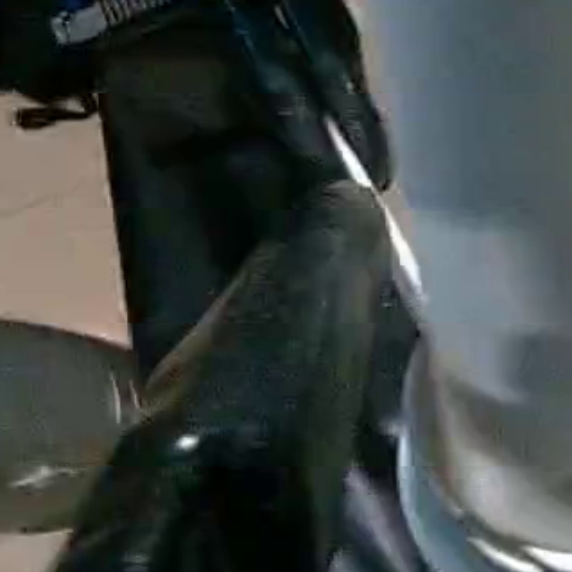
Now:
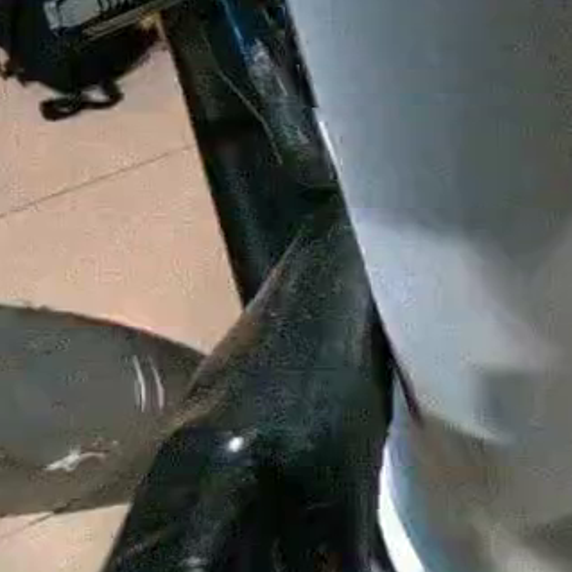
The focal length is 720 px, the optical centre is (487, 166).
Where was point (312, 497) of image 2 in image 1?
on the gripper
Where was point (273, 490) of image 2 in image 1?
on the gripper
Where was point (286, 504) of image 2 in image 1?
on the gripper
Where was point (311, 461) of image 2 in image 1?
on the gripper
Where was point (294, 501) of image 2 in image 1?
on the gripper
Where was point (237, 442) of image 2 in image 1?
on the gripper
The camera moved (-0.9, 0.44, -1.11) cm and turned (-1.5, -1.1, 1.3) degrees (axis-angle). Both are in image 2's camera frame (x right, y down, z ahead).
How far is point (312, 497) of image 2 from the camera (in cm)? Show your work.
Same point in image 1: it moves with the camera, so can't triangulate
Depth by eye ≈ 6.4 cm
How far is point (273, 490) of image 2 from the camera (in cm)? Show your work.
Same point in image 1: it moves with the camera, so can't triangulate
Depth by eye ≈ 6.0 cm
